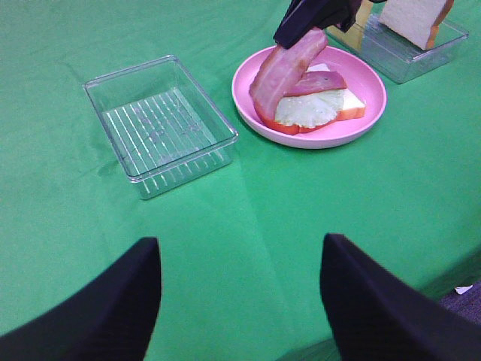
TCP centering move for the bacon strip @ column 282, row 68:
right by 5.8 cm; up by 2.2 cm
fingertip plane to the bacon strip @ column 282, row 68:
35.3 cm
